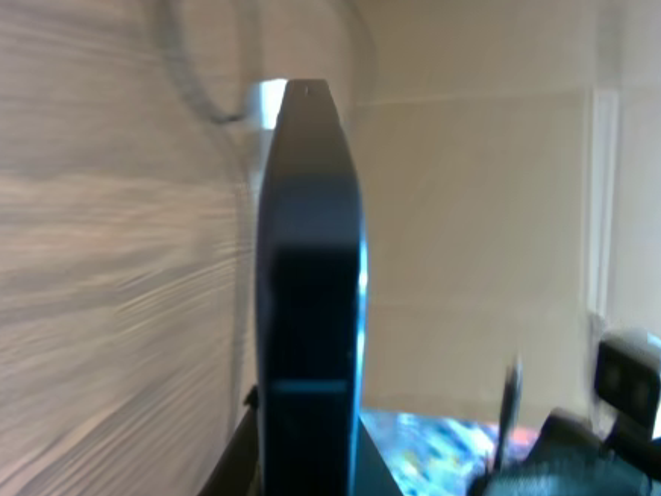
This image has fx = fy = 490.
**Question:** Tell me which of the point at [249, 117] and the point at [422, 329] sits nearer to the lens.
**Answer:** The point at [249, 117], I think.

**Question:** Tell me which of the point at [595, 311] and the point at [149, 436] sits nearer to the lens.
**Answer:** The point at [149, 436], I think.

**Question:** Tell me which of the point at [62, 376] and the point at [411, 416] sits nearer to the lens.
**Answer:** The point at [62, 376], I think.

**Question:** Estimate the distance from the camera to the point at [434, 376]. Round it.
**Answer:** That's 38 in.

**Question:** Report the point-to-point distance between the point at [595, 311] and the point at [422, 329]. Round it.
**Answer:** Close to 12 in.

